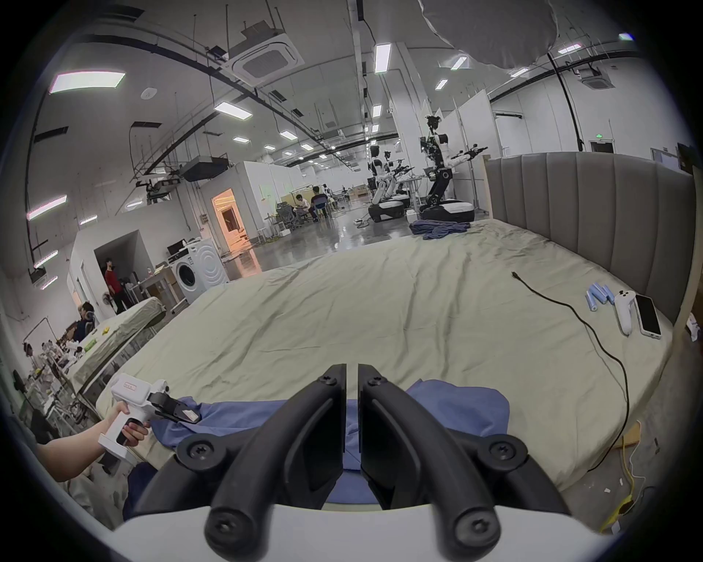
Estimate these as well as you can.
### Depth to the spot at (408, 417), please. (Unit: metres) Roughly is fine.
0.06

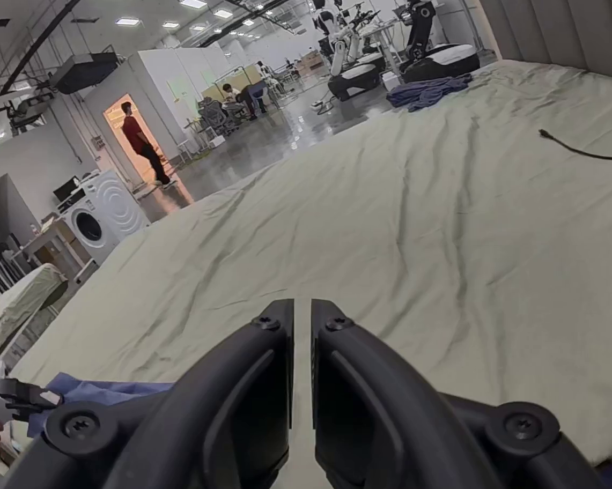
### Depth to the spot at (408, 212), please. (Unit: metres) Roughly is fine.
0.52

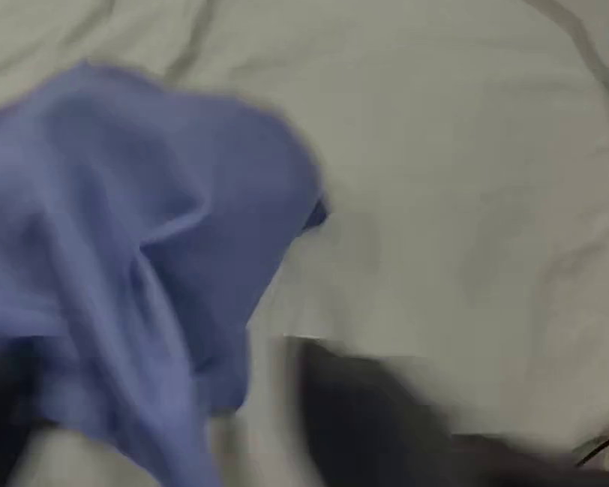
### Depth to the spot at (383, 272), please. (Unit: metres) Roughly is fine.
0.20

